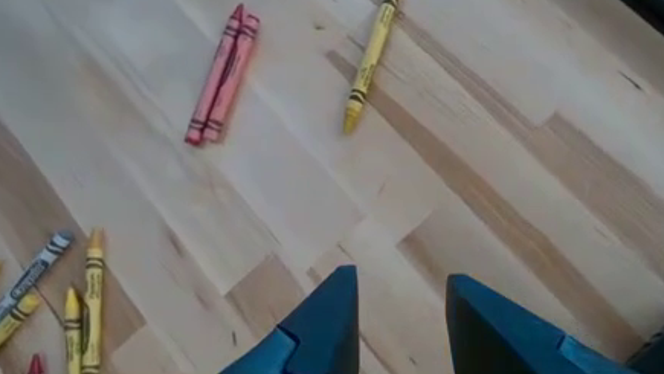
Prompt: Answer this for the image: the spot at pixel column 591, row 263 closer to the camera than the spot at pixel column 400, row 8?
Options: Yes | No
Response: Yes

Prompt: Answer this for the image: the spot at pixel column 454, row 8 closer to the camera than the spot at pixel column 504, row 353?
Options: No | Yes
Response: No

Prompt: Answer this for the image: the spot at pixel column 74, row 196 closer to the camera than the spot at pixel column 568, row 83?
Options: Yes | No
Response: No

